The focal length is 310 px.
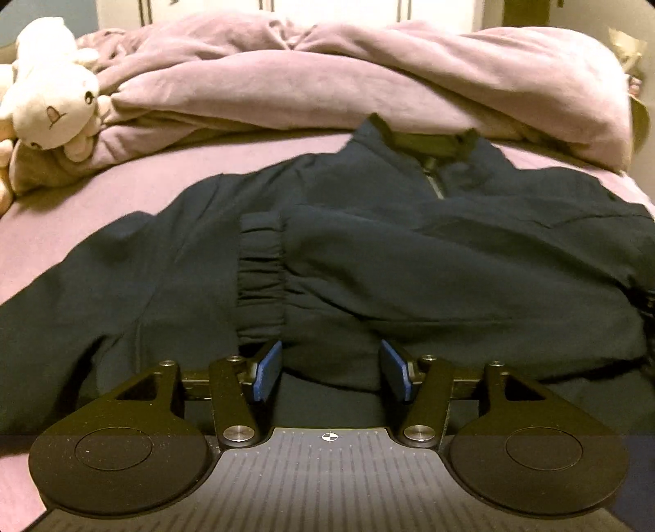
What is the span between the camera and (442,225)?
0.594 feet

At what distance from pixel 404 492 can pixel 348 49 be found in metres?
0.486

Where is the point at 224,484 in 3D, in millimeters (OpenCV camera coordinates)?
(-20, 41, 46)

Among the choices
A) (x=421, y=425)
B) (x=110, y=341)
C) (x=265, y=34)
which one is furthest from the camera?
(x=265, y=34)

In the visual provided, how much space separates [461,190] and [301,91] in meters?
0.244

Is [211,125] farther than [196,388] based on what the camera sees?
Yes

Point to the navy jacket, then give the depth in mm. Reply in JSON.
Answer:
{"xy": [409, 262], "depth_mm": 148}

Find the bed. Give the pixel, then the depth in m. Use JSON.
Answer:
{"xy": [135, 180], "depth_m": 0.349}

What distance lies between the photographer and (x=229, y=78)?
0.344 m

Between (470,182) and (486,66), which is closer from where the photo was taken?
(470,182)

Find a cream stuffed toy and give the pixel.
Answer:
(49, 110)

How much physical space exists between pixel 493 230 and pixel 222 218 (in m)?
0.181

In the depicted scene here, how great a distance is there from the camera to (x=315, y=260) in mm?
153

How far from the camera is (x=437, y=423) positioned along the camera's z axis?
0.213ft

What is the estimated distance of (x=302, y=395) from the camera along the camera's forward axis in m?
0.130

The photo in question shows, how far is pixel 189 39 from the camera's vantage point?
0.373 meters

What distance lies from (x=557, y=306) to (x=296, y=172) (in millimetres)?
218

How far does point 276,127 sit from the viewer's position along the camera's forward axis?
0.394 meters

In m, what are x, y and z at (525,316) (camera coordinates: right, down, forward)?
(0.103, 0.023, 0.135)

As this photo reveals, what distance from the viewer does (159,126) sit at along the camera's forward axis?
14.88 inches

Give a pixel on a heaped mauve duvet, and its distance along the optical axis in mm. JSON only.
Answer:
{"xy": [348, 82], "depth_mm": 355}
